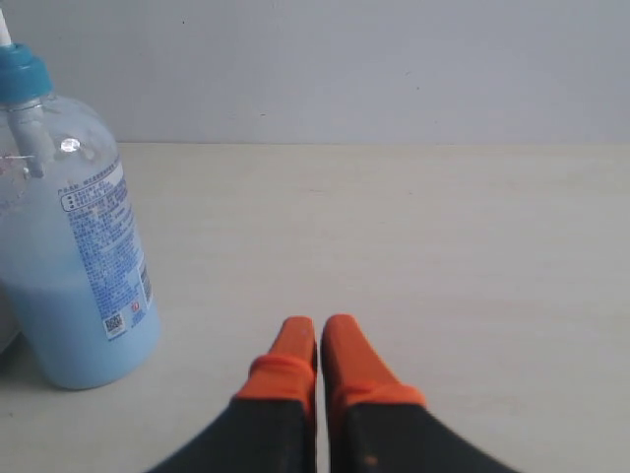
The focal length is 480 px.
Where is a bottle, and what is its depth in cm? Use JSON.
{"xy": [74, 265], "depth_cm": 28.5}
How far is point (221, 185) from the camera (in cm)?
58.0
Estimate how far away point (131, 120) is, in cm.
67.5
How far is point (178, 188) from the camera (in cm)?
57.5
